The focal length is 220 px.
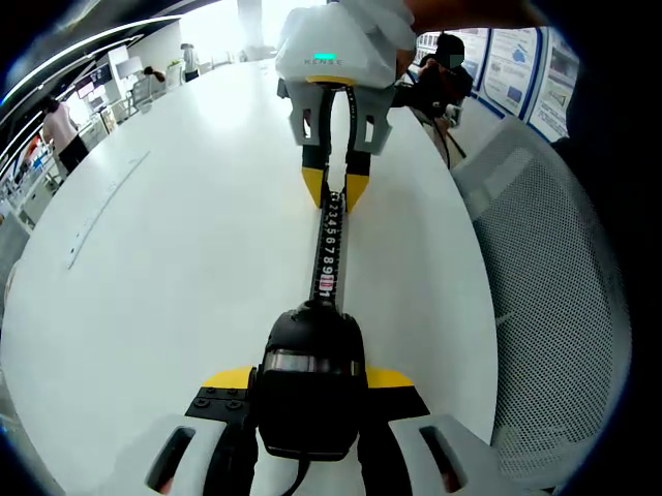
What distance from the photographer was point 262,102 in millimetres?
429

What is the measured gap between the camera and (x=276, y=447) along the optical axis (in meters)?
0.067

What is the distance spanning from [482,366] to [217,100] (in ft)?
2.698

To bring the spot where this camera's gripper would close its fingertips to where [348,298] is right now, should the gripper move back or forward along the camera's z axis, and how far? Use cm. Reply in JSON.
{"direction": "forward", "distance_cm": 6.3}

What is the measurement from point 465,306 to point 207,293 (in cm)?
24.1

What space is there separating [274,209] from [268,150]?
0.434ft

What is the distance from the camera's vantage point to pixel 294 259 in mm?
197

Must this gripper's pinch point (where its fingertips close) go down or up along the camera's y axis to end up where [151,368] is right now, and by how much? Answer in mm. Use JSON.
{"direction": "down", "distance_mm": 38}

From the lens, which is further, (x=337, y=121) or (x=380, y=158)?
(x=337, y=121)

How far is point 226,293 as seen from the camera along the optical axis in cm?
17.8

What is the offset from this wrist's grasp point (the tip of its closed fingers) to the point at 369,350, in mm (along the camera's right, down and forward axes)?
(35, 10, 41)

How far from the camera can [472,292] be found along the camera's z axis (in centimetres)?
18.0

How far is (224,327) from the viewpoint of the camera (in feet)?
0.535

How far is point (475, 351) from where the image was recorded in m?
0.150

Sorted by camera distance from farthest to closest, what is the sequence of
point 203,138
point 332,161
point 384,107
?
point 203,138
point 332,161
point 384,107

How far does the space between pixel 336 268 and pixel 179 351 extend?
15.5 centimetres

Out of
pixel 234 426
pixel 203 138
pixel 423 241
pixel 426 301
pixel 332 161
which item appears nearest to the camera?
pixel 234 426

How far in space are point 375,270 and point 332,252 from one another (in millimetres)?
43

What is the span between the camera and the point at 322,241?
0.626 feet

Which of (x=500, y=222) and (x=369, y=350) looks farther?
(x=500, y=222)

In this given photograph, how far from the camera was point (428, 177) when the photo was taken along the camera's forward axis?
0.889ft

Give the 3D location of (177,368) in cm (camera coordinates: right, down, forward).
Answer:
(-12.1, 9.1, 14.0)

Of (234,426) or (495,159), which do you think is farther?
(495,159)

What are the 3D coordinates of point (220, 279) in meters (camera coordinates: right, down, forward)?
(-0.090, 0.017, 0.185)

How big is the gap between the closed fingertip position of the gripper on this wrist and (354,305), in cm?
6.8

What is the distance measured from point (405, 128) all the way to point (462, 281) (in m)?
0.337

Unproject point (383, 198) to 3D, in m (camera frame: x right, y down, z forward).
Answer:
(0.073, -0.073, 0.240)
